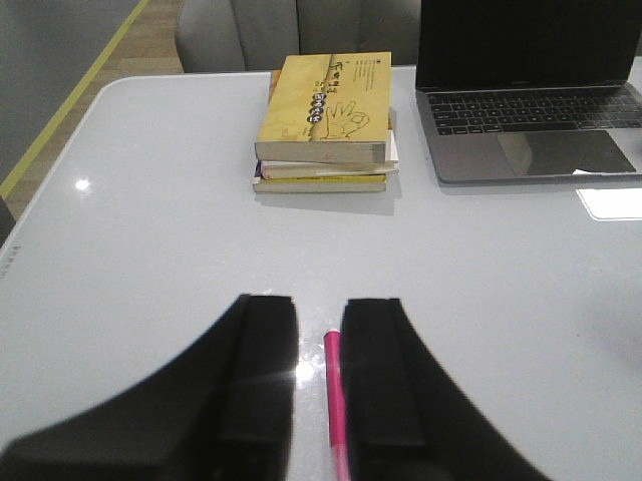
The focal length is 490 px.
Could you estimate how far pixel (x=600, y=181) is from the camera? 22.1 inches.
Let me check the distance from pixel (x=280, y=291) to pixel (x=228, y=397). 15.4 inches.
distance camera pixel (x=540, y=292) 17.9 inches.
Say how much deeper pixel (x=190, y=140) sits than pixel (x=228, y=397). 22.8 inches.
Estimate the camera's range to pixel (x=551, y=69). 27.5 inches.
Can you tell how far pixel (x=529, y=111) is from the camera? 26.0 inches.
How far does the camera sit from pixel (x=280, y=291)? 18.4 inches.
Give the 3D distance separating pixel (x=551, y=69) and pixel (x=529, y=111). 3.6 inches.
